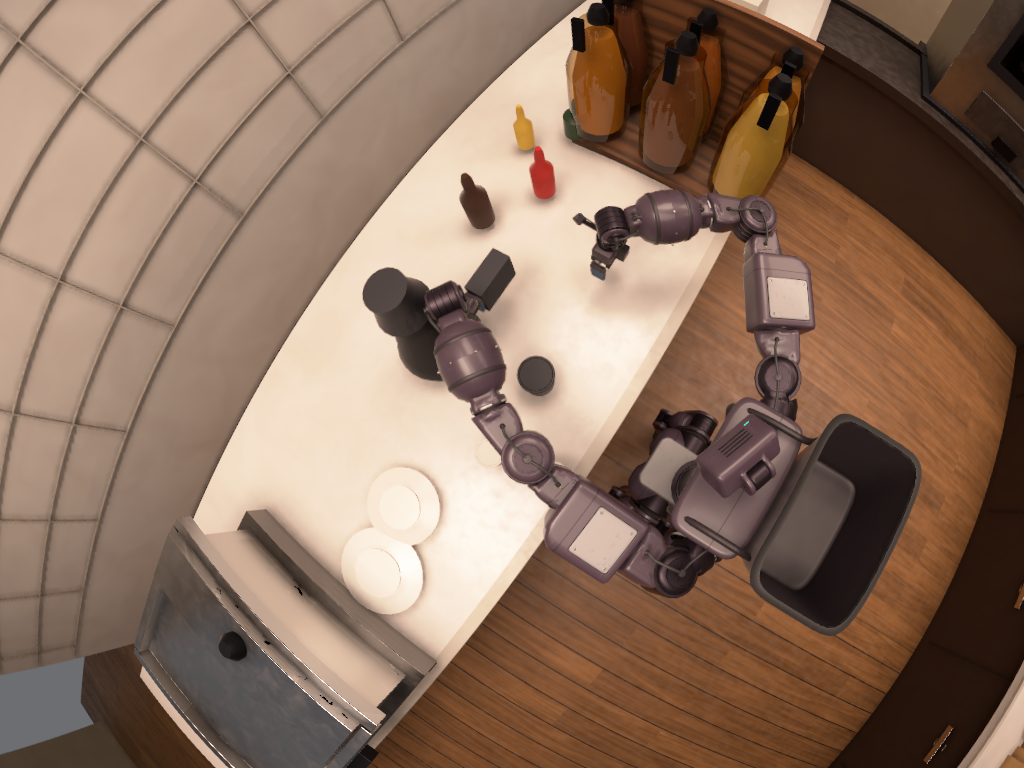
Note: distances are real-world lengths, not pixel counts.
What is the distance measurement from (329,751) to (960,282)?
12.892 ft

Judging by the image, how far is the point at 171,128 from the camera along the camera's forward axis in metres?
1.051

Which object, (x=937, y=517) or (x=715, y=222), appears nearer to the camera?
(x=715, y=222)

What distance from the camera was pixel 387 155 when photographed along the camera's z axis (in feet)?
7.122

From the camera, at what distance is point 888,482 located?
582 millimetres

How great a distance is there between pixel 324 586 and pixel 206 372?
4.910 ft

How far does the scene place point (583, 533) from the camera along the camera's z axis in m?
0.750

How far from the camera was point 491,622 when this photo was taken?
1.931 meters

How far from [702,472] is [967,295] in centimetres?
308.3

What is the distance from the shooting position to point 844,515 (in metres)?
0.701

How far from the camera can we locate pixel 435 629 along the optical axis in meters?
1.065

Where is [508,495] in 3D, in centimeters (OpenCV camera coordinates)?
(-0.9, 29.1, 110.5)

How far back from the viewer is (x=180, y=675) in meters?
0.796

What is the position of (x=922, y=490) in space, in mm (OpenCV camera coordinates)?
(2366, 614, 1638)

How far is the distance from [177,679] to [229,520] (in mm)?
595

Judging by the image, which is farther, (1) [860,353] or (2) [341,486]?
(1) [860,353]

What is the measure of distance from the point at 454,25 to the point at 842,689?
4396 mm

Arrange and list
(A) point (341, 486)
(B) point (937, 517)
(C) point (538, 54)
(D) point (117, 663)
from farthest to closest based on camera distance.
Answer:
1. (D) point (117, 663)
2. (B) point (937, 517)
3. (C) point (538, 54)
4. (A) point (341, 486)

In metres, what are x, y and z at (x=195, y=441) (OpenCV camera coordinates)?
(-1.822, 0.331, 2.014)

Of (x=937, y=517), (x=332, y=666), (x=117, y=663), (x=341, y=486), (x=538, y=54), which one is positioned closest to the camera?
(x=332, y=666)

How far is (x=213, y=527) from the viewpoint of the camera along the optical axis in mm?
1236

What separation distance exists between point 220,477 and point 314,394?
510 mm

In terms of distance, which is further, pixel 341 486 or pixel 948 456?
pixel 948 456
